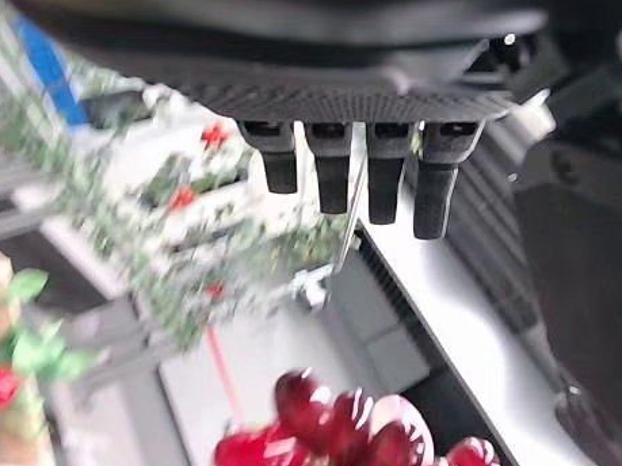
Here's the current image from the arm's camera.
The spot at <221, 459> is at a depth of 6 inches.
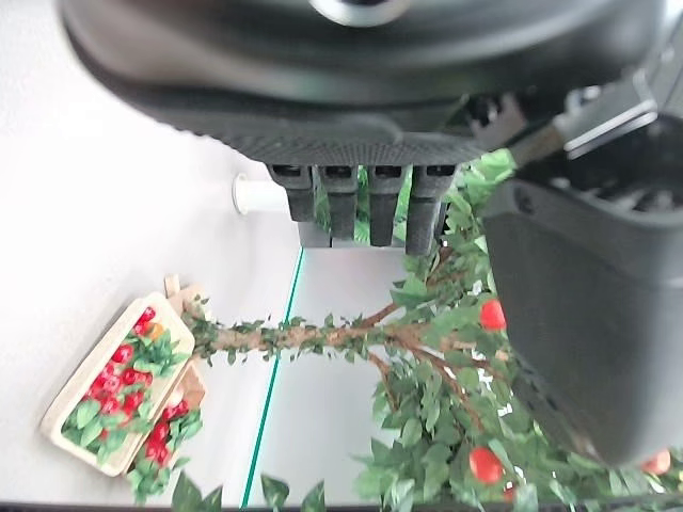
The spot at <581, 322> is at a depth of 3 inches.
